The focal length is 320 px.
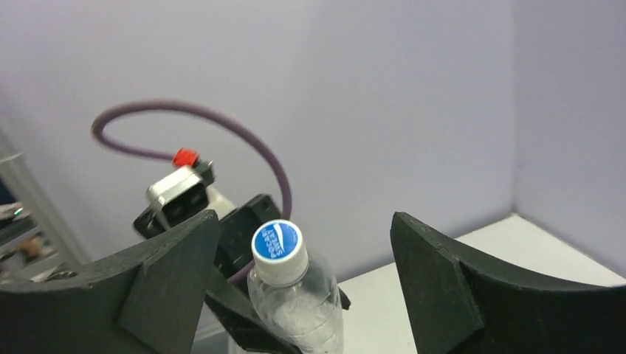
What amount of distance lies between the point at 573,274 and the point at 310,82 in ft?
2.258

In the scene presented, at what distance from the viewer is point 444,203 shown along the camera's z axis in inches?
32.55

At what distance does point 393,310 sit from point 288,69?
0.562 metres

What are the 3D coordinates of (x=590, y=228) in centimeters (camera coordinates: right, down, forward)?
(60.4, 11.3, 68.3)

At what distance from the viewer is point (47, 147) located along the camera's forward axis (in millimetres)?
570

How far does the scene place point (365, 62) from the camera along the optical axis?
644 mm

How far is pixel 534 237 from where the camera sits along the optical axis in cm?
79.0

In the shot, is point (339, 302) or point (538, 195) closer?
point (339, 302)

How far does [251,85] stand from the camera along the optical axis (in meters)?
0.611

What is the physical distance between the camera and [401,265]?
13.2 cm

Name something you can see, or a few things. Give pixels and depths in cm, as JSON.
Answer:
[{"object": "cap", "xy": [278, 251], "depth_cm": 17.9}]

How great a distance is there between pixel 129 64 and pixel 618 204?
942mm

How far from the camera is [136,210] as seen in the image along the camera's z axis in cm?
64.9

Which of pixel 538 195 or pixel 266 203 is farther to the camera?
pixel 538 195

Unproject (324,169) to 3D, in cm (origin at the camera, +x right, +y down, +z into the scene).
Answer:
(3.1, -1.6, 71.2)

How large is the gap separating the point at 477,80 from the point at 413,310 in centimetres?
73.9

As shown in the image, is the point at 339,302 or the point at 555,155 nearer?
the point at 339,302

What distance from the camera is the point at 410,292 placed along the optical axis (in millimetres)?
122
